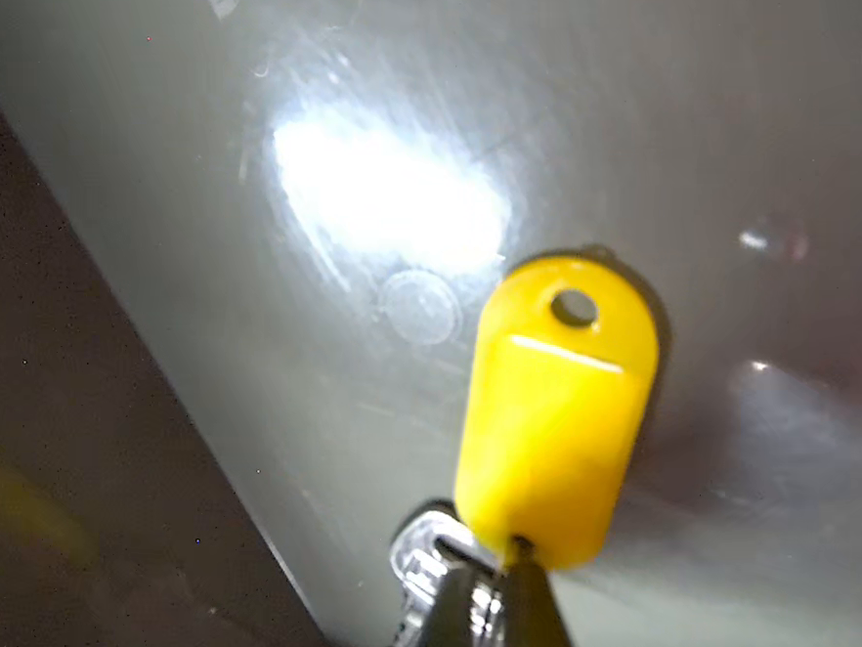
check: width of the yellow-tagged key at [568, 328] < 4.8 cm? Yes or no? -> yes
